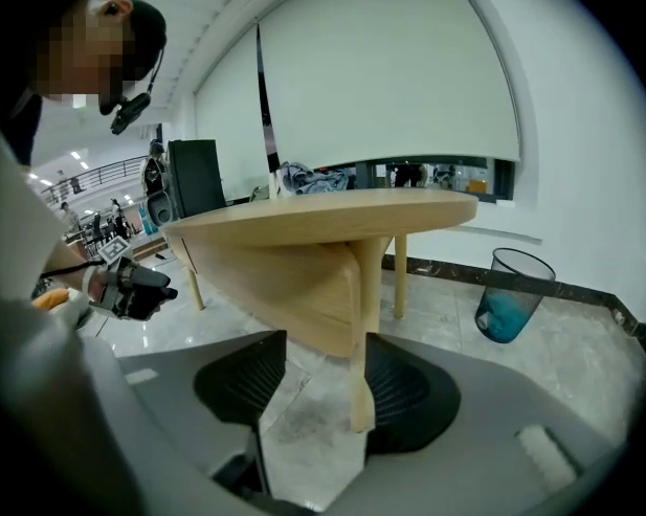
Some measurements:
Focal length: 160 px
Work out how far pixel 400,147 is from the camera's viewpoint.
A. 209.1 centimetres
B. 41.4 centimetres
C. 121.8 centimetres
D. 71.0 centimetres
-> D. 71.0 centimetres
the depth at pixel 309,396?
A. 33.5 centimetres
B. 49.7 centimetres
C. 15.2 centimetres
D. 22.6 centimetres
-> A. 33.5 centimetres
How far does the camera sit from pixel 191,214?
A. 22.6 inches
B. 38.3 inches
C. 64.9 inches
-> B. 38.3 inches
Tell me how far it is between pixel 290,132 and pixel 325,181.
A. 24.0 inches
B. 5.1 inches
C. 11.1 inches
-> A. 24.0 inches
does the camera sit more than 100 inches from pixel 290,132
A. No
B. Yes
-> A. No
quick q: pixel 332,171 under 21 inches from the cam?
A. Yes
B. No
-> B. No
